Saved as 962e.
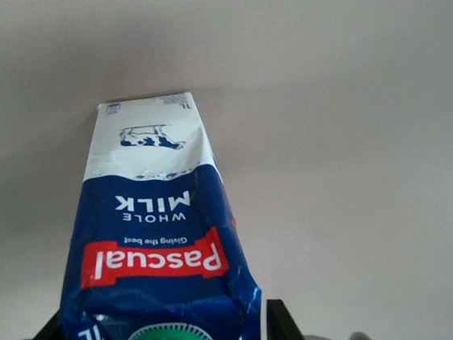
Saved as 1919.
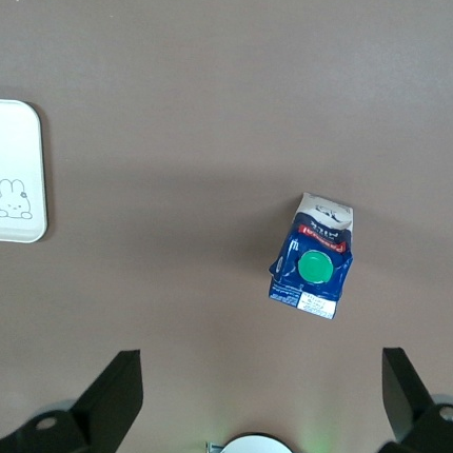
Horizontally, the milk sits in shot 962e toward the left.
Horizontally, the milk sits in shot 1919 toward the right.
